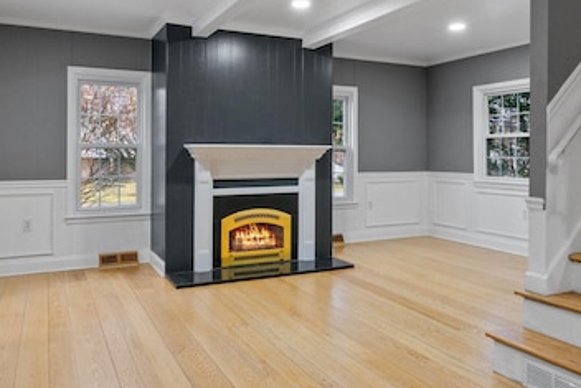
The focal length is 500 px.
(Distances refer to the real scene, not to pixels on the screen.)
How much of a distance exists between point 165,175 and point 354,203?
9.37 ft

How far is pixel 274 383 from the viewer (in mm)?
2768

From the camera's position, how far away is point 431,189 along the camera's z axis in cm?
740

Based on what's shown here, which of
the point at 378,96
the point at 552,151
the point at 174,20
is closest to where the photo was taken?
the point at 552,151

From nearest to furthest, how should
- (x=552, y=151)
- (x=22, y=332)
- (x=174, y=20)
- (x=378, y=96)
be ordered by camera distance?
(x=552, y=151)
(x=22, y=332)
(x=174, y=20)
(x=378, y=96)

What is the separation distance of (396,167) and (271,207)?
2.50 metres

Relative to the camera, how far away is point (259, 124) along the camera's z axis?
540 cm

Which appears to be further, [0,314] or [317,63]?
[317,63]

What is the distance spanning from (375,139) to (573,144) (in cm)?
431

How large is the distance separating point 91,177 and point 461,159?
4.73 meters

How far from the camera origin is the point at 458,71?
6818mm

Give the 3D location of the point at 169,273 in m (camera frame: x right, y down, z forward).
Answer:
(-1.19, 0.77, 5.05)

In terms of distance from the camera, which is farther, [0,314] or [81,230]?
[81,230]

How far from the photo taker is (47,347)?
3.30 meters

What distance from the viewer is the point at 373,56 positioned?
22.5 feet

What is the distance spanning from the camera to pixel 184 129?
16.5 feet

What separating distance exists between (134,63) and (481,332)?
4347mm

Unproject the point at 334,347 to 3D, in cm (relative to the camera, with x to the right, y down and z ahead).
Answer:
(28, 96, 326)

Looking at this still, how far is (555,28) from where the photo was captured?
269 cm

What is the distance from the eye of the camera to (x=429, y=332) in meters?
3.50

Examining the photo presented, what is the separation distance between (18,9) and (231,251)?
3081 millimetres

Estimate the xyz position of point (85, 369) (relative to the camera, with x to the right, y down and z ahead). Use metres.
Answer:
(-1.17, 0.99, 2.97)

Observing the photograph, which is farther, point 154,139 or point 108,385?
point 154,139
